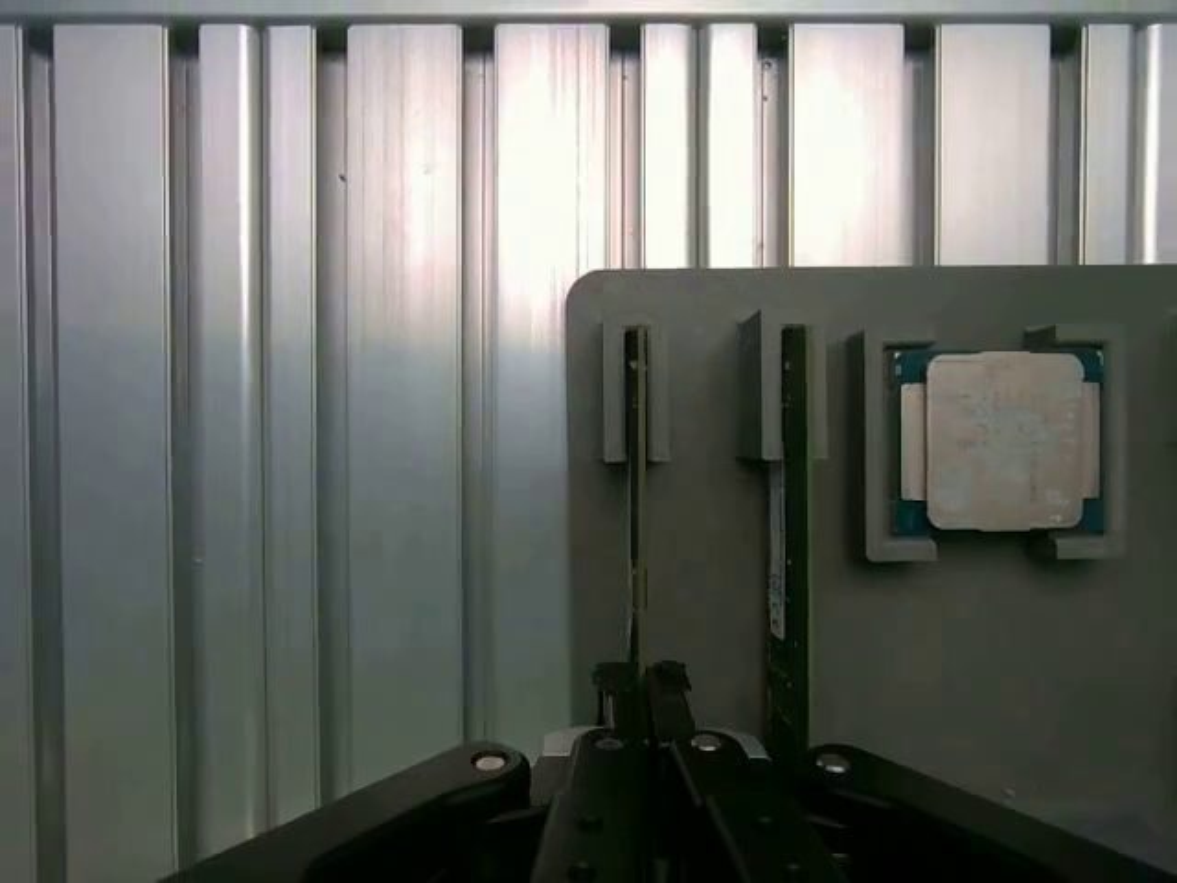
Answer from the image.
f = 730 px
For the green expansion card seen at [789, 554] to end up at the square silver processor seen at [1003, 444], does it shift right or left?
Right
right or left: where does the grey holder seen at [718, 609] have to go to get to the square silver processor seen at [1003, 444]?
Right
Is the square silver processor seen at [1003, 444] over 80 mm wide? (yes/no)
No
